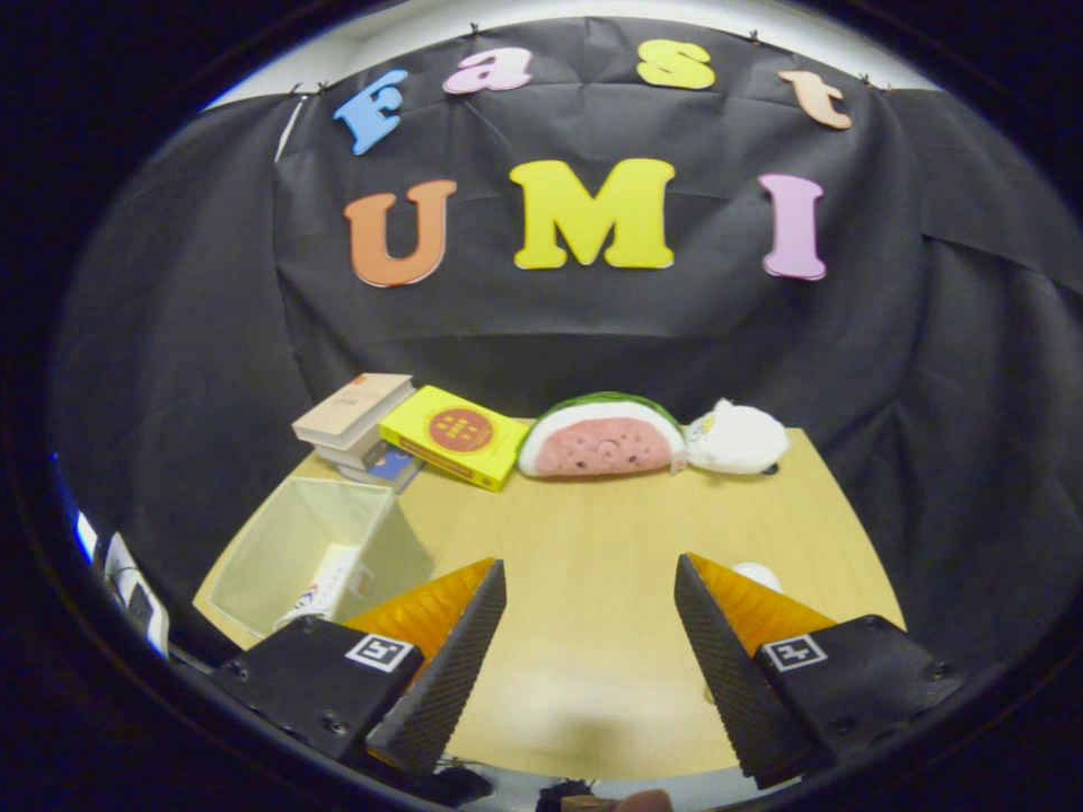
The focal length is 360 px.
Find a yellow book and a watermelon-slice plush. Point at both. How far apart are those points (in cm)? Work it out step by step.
Yellow book: at (441, 426), depth: about 63.8 cm
Watermelon-slice plush: at (607, 432), depth: about 60.6 cm
Difference across the image: about 30.7 cm
Depth difference = 63.8 - 60.6 = 3.2 cm
Straight-line distance = sqrt(difference across the image^2 + depth difference^2) = sqrt(30.7^2 + 3.2^2) = 30.9 cm
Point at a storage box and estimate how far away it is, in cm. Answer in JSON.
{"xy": [316, 514], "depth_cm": 41.7}
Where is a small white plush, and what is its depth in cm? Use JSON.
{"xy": [737, 441], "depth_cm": 59.7}
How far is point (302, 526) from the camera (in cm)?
39.0
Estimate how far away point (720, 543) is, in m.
0.478
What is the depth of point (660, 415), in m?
0.629
